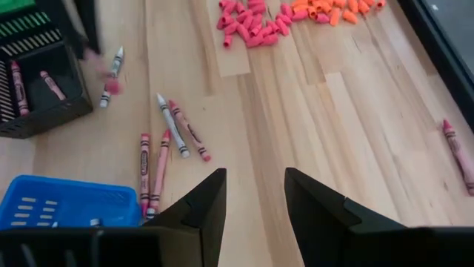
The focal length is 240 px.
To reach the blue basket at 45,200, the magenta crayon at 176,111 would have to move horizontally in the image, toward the left.
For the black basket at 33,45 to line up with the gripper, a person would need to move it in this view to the right.
